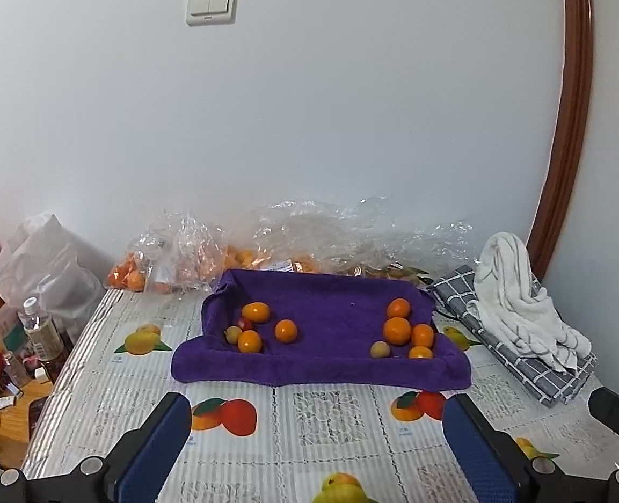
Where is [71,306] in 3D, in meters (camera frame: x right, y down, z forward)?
(-0.484, 0.089, 0.536)

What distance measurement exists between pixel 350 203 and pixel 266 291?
24.4cm

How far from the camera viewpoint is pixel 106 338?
41.3cm

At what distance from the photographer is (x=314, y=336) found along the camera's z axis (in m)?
0.466

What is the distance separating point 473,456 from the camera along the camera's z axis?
3.04 inches

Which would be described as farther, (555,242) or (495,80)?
(555,242)

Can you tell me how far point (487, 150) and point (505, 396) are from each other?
506mm

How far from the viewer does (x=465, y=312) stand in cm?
51.1

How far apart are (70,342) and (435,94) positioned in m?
0.868

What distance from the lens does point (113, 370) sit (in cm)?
36.3

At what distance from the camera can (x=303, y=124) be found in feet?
1.914

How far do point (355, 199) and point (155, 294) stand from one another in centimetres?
41.4

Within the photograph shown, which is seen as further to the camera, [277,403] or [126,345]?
[126,345]

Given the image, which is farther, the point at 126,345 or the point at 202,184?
the point at 202,184

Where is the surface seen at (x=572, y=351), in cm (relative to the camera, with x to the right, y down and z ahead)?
(44.4, 14.7, 40.6)

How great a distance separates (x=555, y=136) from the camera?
1.981ft

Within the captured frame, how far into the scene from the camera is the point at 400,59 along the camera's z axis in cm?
53.9
